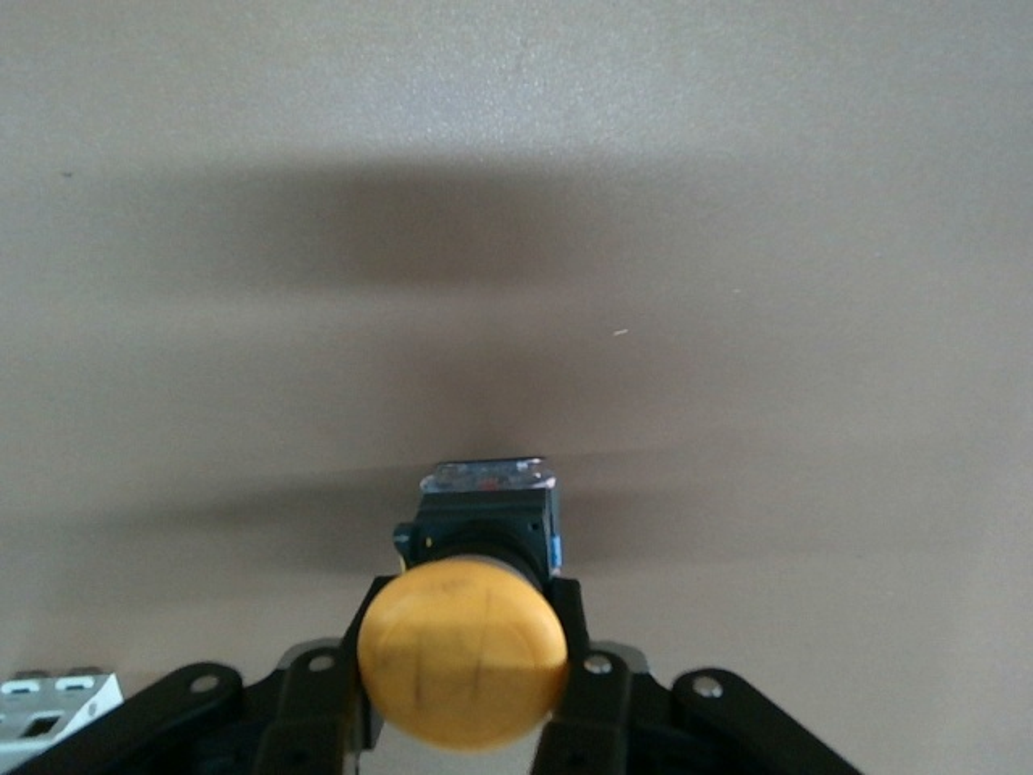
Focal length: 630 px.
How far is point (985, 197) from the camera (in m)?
0.17
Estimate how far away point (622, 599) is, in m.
0.20
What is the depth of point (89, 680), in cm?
19.8
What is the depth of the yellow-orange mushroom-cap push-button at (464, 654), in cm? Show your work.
Physical span ~ 3.9 cm
Endpoints: (359, 654), (565, 654)
Span in the image = 565 - 359 = 206 px
Depth = focal length * physical span / span in the image = 630 * 3.9 / 206 = 11.9 cm
